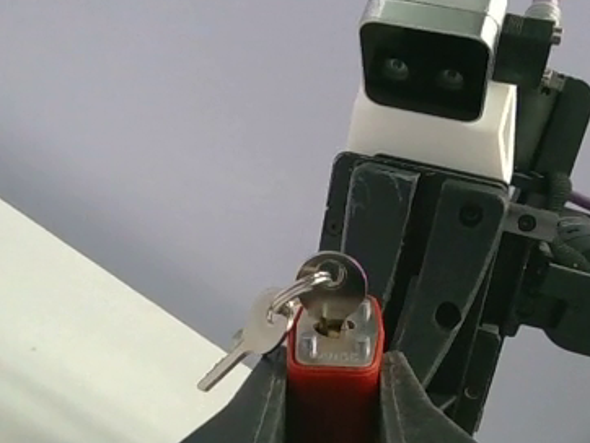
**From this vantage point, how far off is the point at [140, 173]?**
67.7 cm

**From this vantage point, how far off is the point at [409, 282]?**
19.8 cm

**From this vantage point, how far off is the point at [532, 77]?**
20.2 cm

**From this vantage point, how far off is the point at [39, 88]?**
66.9 cm

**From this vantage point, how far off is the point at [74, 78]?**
66.3 cm

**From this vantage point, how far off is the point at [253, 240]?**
68.0 cm

